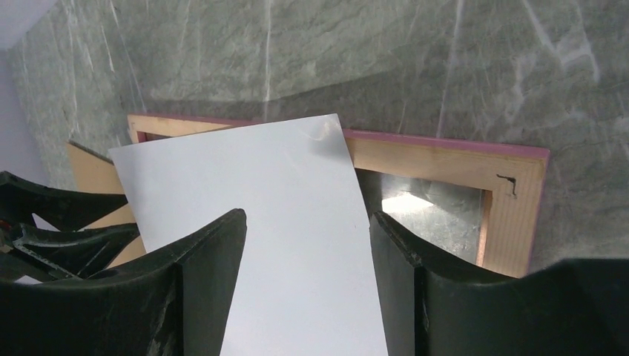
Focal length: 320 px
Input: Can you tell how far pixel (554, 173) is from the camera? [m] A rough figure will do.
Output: Approx. 0.13 m
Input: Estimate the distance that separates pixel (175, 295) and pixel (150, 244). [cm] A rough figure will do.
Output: Approx. 32 cm
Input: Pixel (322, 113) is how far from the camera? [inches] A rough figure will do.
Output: Approx. 7 in
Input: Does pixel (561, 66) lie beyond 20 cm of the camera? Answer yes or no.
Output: No
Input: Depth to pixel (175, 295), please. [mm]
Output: Approx. 78 mm
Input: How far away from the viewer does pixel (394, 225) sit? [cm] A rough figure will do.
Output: Approx. 12 cm
